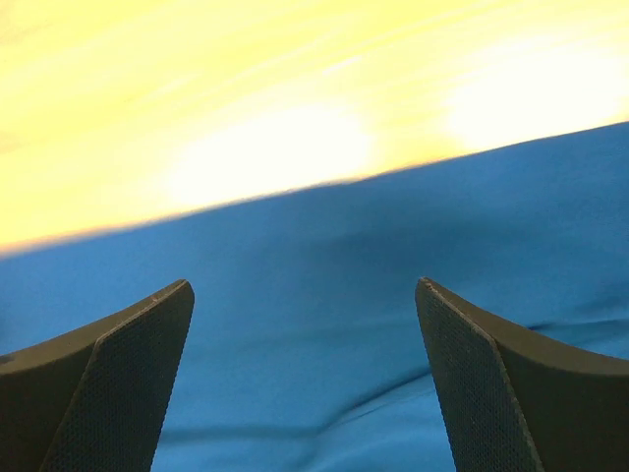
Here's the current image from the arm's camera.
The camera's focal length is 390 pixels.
camera-to-pixel (307, 408) distance: 24.0cm
depth reading for pixel (184, 121): 22.6cm
straight-line distance pixel (157, 199) to pixel (46, 445): 18.9cm
pixel (255, 147) camera range: 21.6cm
line length pixel (184, 121) to pixel (307, 408): 19.0cm
pixel (469, 33) to pixel (130, 300) straight line: 25.6cm
